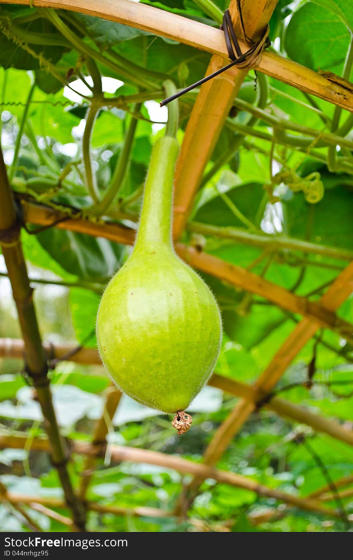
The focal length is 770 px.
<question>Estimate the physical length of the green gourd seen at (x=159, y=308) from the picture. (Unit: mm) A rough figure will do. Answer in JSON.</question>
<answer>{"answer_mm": 232}</answer>
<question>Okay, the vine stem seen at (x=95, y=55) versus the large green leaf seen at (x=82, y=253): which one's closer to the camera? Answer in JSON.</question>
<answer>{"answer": "vine stem"}</answer>
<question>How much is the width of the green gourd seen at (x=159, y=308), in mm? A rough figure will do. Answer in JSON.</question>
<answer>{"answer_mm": 94}</answer>
